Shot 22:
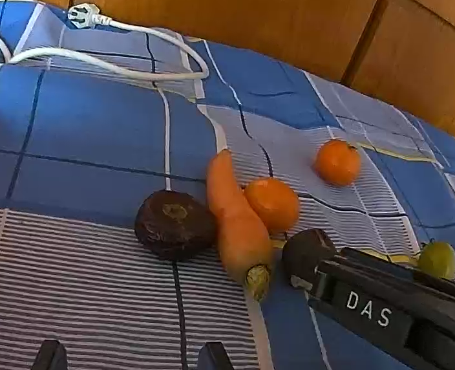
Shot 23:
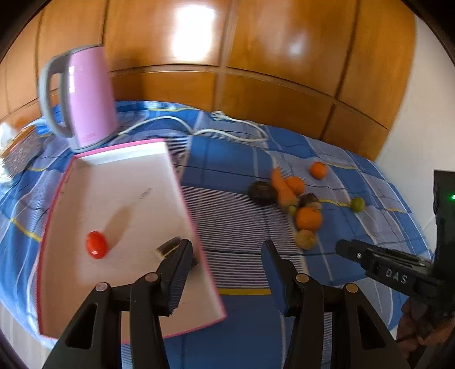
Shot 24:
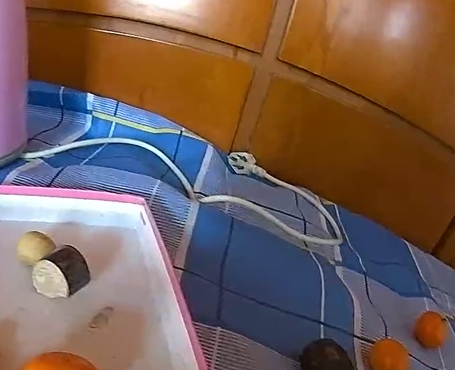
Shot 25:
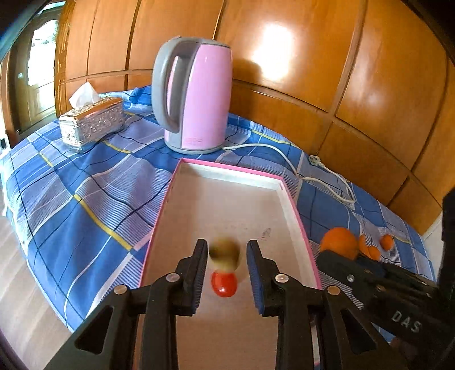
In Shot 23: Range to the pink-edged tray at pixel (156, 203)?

Around 22.3 cm.

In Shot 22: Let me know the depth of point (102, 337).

Close to 15.6 cm.

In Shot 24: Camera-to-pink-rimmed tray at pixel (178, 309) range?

Approximately 22.5 cm.

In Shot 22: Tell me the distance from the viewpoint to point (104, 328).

I'd say 16.0 cm.

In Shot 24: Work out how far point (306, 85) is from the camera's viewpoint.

Around 52.7 cm.

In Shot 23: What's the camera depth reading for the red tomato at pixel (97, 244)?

Maybe 14.1 cm.

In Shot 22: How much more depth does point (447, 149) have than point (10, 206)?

Around 35.9 cm, I think.

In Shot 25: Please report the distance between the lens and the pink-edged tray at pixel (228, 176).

Looks like 30.5 cm.

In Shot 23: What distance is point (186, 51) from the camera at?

Roughly 34.6 cm from the viewpoint.

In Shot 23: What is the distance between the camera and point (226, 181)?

Approximately 28.7 cm.

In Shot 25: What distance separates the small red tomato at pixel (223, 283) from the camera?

It's 15.4 cm away.

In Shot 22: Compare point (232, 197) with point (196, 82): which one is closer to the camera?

Point (232, 197) is the nearer one.

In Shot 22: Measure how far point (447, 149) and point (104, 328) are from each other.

Straight line: 57.4 cm.

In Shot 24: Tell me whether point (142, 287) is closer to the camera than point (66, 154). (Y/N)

Y

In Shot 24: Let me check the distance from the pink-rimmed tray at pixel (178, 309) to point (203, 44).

Close to 38.7 cm.

